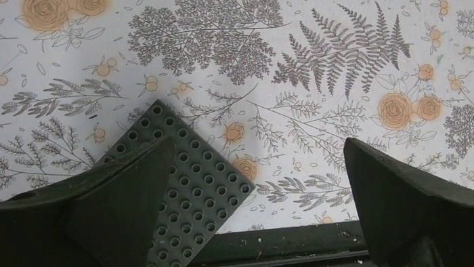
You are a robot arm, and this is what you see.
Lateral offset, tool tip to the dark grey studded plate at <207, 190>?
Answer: Roughly 5.0 cm left.
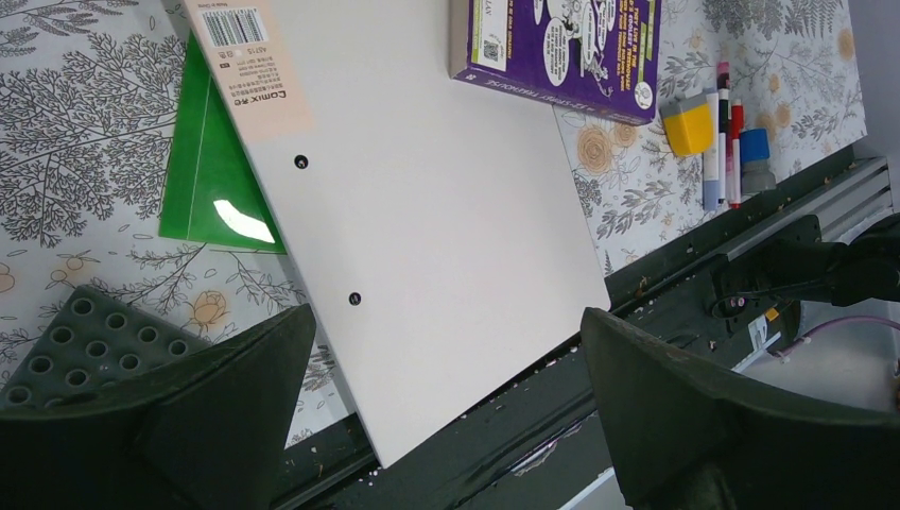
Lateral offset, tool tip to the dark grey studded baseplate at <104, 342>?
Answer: Roughly 17.6 cm left.
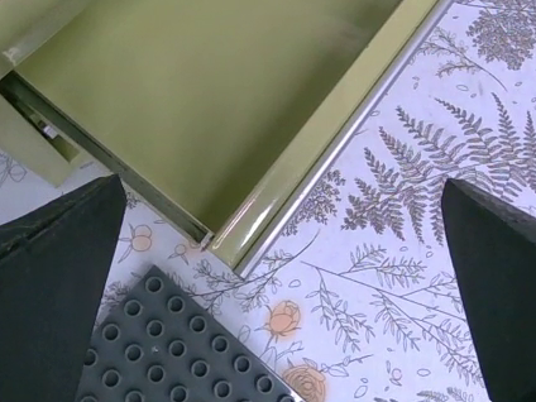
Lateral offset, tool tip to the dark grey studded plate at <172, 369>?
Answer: Roughly 5.9 cm left.
